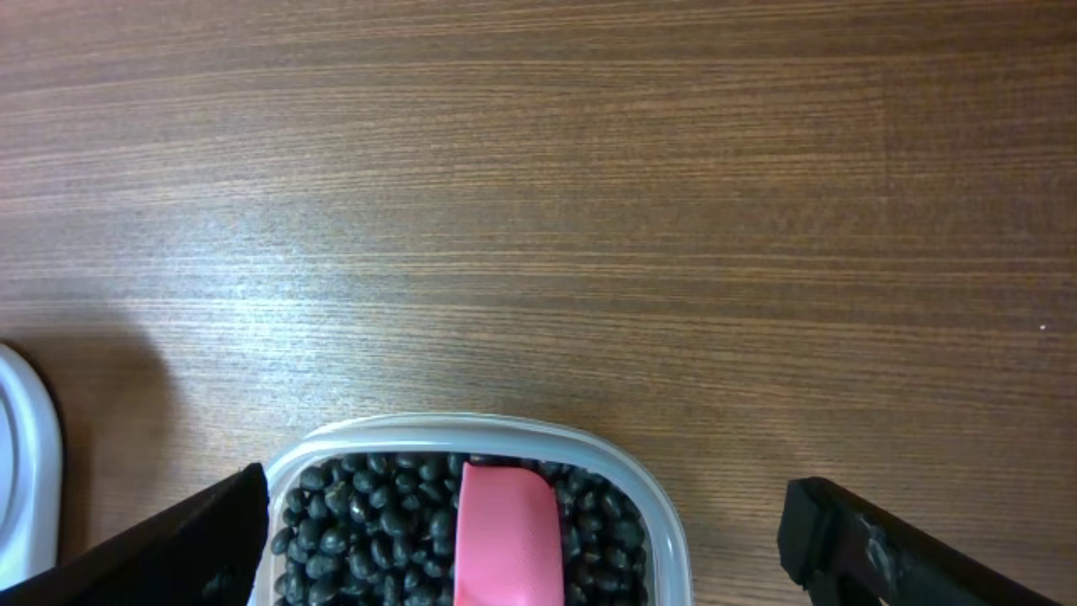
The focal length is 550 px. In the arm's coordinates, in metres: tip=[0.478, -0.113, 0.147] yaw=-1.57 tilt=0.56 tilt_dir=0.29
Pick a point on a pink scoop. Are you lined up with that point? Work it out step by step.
Pink scoop: pixel (507, 520)
Where the gripper would land: (580, 435)
Gap right in the image ≈ -0.025 m
Gap up in the image ≈ -0.031 m
Image right, in the arm's axes = (cos(yaw), sin(yaw)) = (cos(-1.57), sin(-1.57)) = (0.001, -1.000)
Image up, in the arm's axes = (-sin(yaw), cos(yaw)) = (1.000, 0.001)
Move = gap right · image right + gap up · image up = -0.025 · (0.001, -1.000) + (-0.031) · (1.000, 0.001) = (-0.031, 0.025) m
Target = tip + move = (0.478, -0.113) + (-0.031, 0.025) = (0.447, -0.088) m
Length of the move = √((-0.031)² + 0.025²) = 0.040 m
Lined up (within 0.02 m)? 0.040 ≥ 0.02, so no
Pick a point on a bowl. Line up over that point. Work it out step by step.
Bowl: pixel (480, 435)
Where the gripper would land: (580, 435)
Gap right in the image ≈ -0.034 m
Gap up in the image ≈ -0.001 m
Image right, in the arm's axes = (cos(yaw), sin(yaw)) = (cos(-1.57), sin(-1.57)) = (0.001, -1.000)
Image up, in the arm's axes = (-sin(yaw), cos(yaw)) = (1.000, 0.001)
Move = gap right · image right + gap up · image up = -0.034 · (0.001, -1.000) + (-0.001) · (1.000, 0.001) = (-0.001, 0.034) m
Target = tip + move = (0.478, -0.113) + (-0.001, 0.034) = (0.477, -0.079) m
Length of the move = √((-0.001)² + 0.034²) = 0.034 m
Lined up before the move (within 0.02 m)? 0.034 ≥ 0.02, so no
